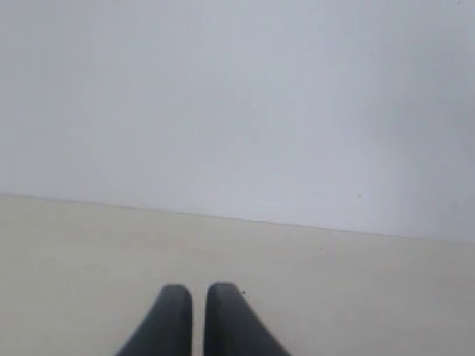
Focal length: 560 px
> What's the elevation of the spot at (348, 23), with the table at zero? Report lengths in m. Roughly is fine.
About 0.25m
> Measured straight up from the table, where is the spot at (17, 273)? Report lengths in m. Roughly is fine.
About 0.00m
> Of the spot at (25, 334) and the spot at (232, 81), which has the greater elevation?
The spot at (232, 81)
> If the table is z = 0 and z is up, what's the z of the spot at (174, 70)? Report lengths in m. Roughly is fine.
About 0.19m
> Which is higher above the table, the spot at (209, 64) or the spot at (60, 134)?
The spot at (209, 64)
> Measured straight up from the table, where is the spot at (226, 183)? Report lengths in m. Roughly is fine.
About 0.05m
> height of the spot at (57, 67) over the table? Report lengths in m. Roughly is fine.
About 0.18m
